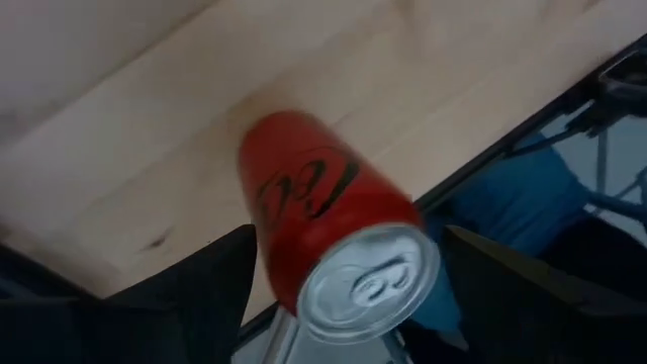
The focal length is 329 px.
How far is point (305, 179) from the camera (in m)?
0.142
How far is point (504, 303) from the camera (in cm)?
7.6
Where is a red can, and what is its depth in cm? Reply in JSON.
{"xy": [323, 223], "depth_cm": 12.2}
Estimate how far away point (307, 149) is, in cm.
15.9
